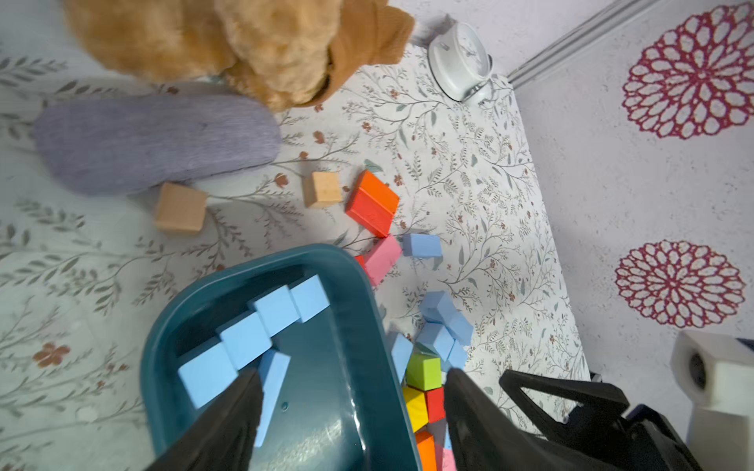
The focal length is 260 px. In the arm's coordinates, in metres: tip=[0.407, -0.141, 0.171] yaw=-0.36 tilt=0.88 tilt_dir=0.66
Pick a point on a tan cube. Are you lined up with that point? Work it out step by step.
Tan cube: pixel (182, 205)
Going straight down, the gripper lands at: (266, 341)
Gap right in the image: about -0.068 m
Gap up in the image: about 0.092 m
Image right, in the arm's axes = (cos(yaw), sin(yaw)) = (cos(-0.36), sin(-0.36)) = (0.936, -0.352)
Image up, in the arm's axes = (-sin(yaw), cos(yaw)) = (0.352, 0.936)
Move = gap right * image right + gap up * image up = -0.068 * (0.936, -0.352) + 0.092 * (0.352, 0.936) = (-0.031, 0.110) m
New position = tip + move = (0.407, -0.141) + (-0.031, 0.110) = (0.376, -0.031) m
Distance to move = sqrt((-0.031)^2 + 0.110^2) = 0.114 m
Lined up (within 0.02 m)? 0.114 >= 0.02, so no
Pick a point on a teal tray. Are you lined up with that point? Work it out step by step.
Teal tray: pixel (341, 426)
Going straight down, the gripper lands at: (266, 341)
Gap right in the image: about 0.085 m
Gap up in the image: about -0.080 m
Image right, in the arm's axes = (cos(yaw), sin(yaw)) = (cos(-0.36), sin(-0.36)) = (0.936, -0.352)
Image up, in the arm's axes = (-sin(yaw), cos(yaw)) = (0.352, 0.936)
Move = gap right * image right + gap up * image up = 0.085 * (0.936, -0.352) + (-0.080) * (0.352, 0.936) = (0.051, -0.105) m
New position = tip + move = (0.407, -0.141) + (0.051, -0.105) = (0.458, -0.246) m
Distance to move = sqrt(0.051^2 + (-0.105)^2) = 0.117 m
Lined up (within 0.02 m)? 0.117 >= 0.02, so no
